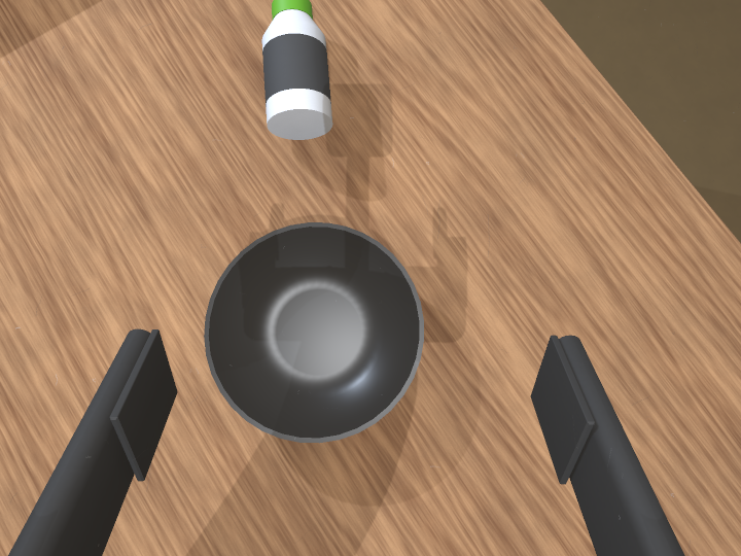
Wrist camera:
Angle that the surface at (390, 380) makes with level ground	50 degrees
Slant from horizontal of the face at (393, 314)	42 degrees
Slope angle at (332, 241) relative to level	53 degrees
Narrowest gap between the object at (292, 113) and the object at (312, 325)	7.5 cm
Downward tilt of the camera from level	80 degrees
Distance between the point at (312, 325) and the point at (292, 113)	14.6 cm
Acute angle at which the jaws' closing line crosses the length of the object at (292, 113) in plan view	84 degrees
